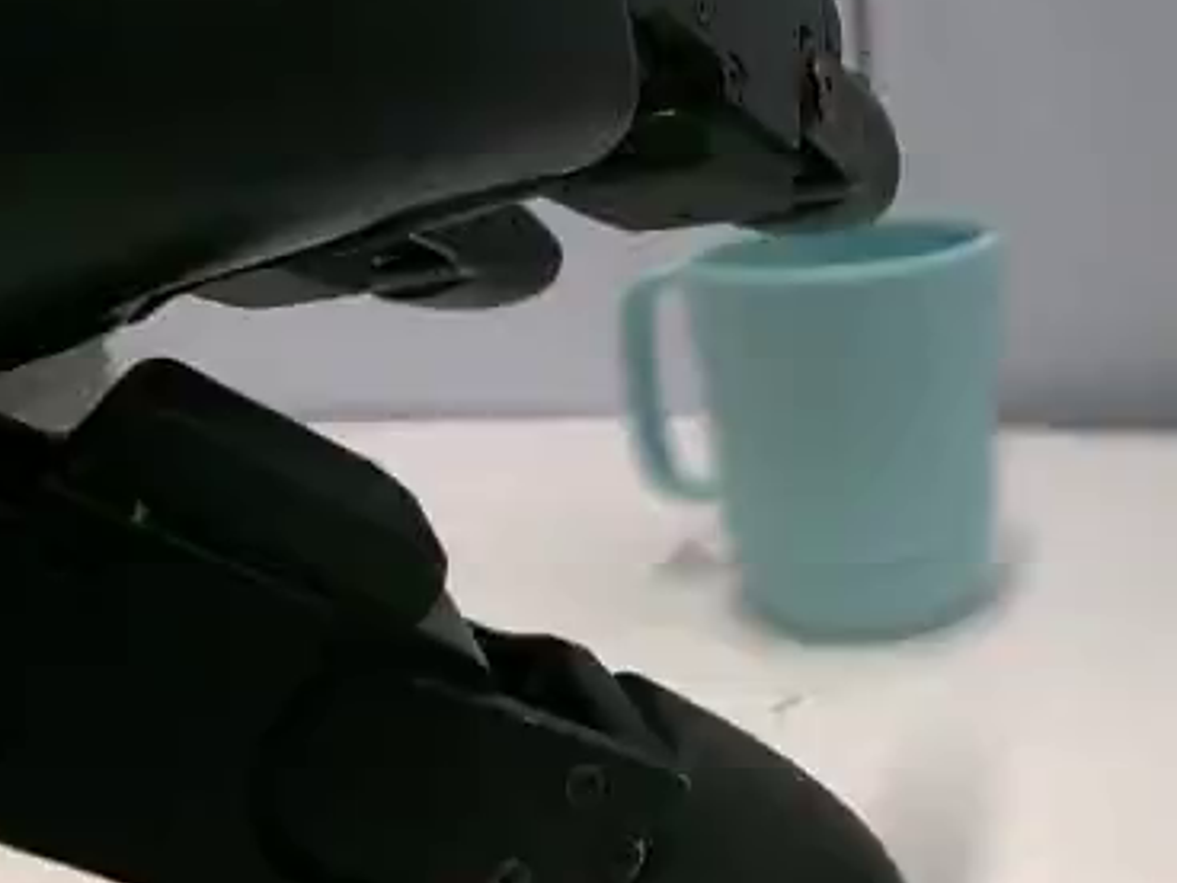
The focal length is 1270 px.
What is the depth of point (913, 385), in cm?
29.4
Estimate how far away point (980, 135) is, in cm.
45.0
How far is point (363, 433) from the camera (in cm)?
58.0
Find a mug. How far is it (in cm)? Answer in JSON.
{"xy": [849, 347], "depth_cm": 28.9}
